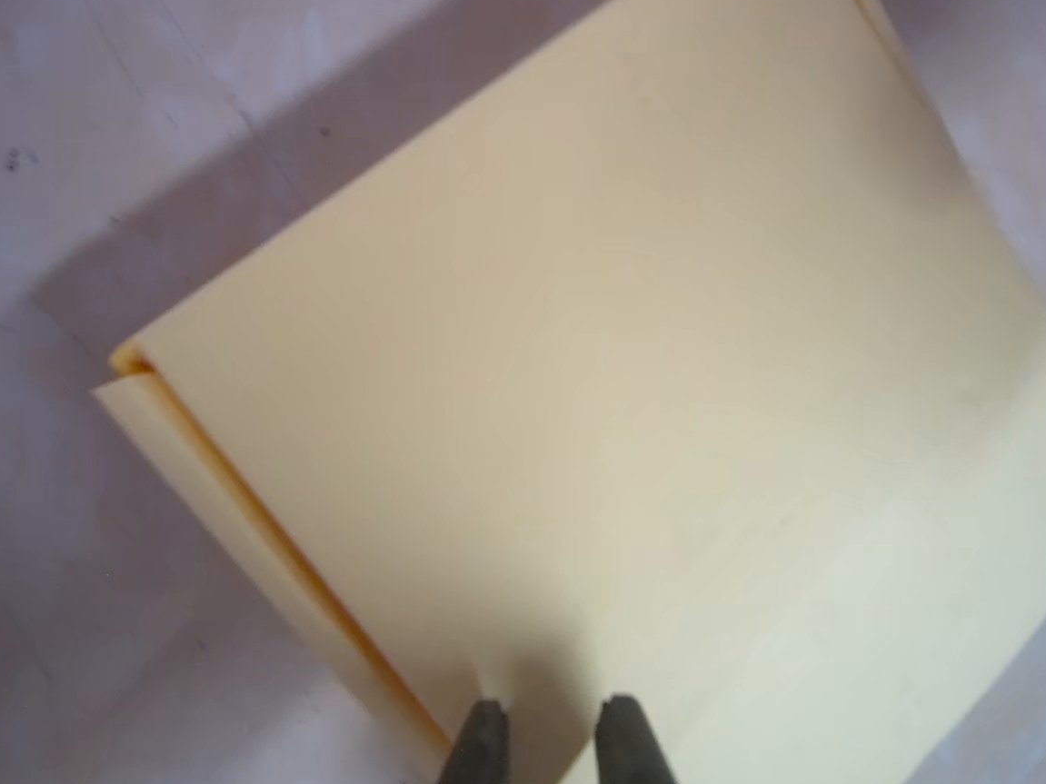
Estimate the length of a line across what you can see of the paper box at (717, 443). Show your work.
Actual span ≈ 15.0 cm
Opposite edges: (336, 675), (1020, 259)
Span in pixels = √((1020 - 336)² + (675 - 259)²) = 801 px
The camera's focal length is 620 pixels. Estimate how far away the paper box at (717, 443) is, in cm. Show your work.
Depth = focal length · actual span / span in pixels = 620 · 15.0 / 801 = 11.6 cm
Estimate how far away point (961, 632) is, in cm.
12.3
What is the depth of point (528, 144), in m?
0.10
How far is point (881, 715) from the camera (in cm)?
11.8
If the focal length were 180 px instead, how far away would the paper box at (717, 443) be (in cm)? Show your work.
Depth = focal length · actual span / span in pixels = 180 · 15.0 / 801 = 3.4 cm
